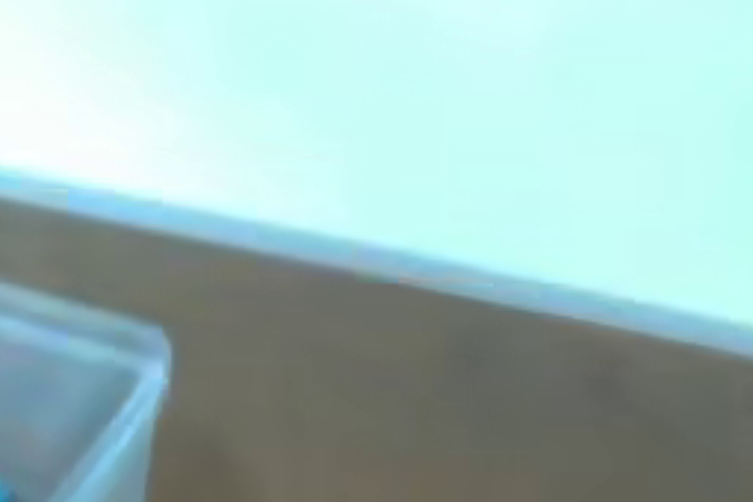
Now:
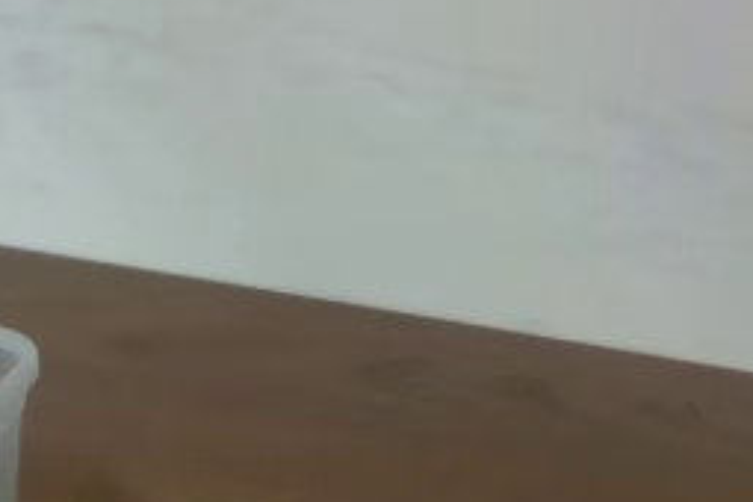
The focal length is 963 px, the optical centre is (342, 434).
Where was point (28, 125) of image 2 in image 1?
[154, 91]
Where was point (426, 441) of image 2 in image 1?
[500, 414]
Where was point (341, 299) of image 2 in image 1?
[432, 265]
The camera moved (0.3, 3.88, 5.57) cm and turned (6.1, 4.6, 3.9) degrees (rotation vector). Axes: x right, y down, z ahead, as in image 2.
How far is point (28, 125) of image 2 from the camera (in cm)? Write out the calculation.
Match in image 1: (154, 91)
Lens distortion: small
Without the rotation = (154, 91) rotated by (-6.1, -4.6, -3.9) degrees = (60, 213)
Disparity in y = 213 − 125 = 88 px
Pixels from centre = 213 − 434 = -221 px
Depth = (focal length × move down − pixels from centre × move ahead) ÷ disparity = (963 × 3.88 − (-221) × 5.57) ÷ 88 = (3736.44 − (-1230.97)) ÷ 88 = 4967.41 ÷ 88 = 56.4 cm
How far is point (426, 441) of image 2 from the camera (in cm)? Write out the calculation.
Match in image 1: (500, 414)
Lens distortion: small
Without the rotation = (500, 414) rotated by (-6.1, -4.6, -3.9) degrees = (424, 508)
Disparity in y = 508 − 441 = 67 px
Pixels from centre = 508 − 434 = 74 px
Depth = (focal length × move down − pixels from centre × move ahead) ÷ disparity = (963 × 3.88 − 74 × 5.57) ÷ 67 = (3736.44 − 412.18) ÷ 67 = 3324.26 ÷ 67 = 49.6 cm
